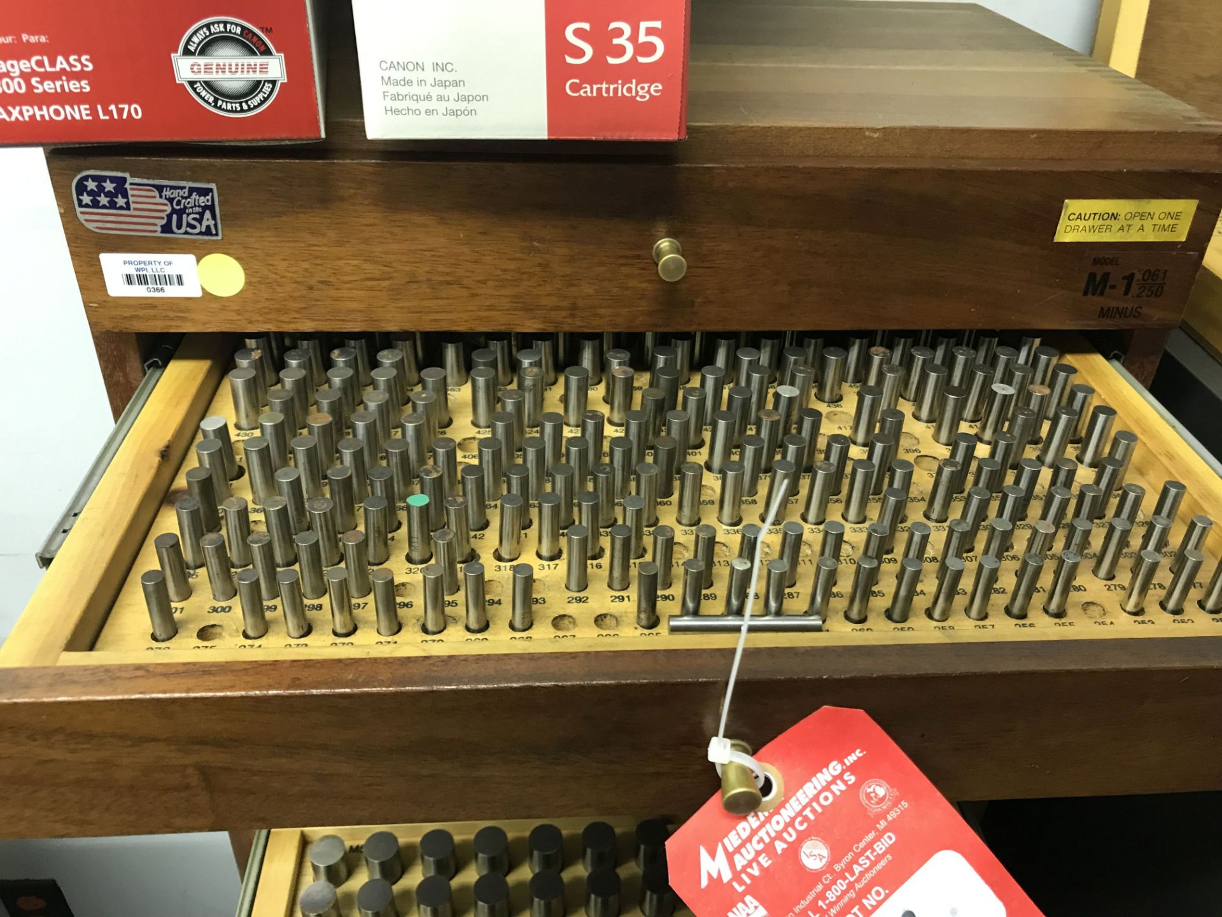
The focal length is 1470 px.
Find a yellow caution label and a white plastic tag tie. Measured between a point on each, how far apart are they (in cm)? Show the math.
Yellow caution label: at (1126, 220), depth ≈ 61.2 cm
White plastic tag tie: at (718, 740), depth ≈ 48.6 cm
Difference across the image ≈ 26.3 cm
Depth difference = 61.2 - 48.6 = 12.6 cm
Straight-line distance = √(difference across the image² + depth difference²) = √(26.3² + 12.6²) = 29.2 cm
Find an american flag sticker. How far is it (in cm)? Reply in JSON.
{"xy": [146, 206], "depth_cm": 56.9}
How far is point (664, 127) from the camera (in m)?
0.536
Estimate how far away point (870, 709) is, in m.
0.492
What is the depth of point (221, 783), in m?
0.490
